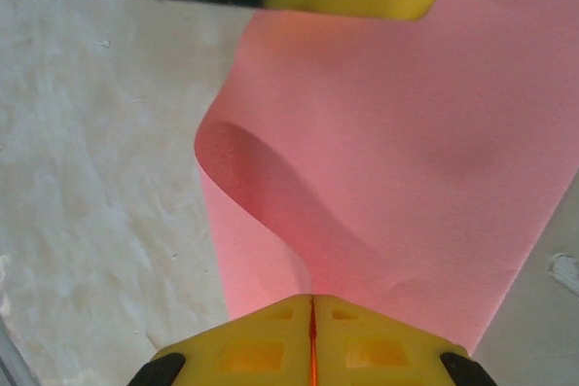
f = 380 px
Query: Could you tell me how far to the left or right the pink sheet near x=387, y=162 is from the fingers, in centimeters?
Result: right by 1.9 cm
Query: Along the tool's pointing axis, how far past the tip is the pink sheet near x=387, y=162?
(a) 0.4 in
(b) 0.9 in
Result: b
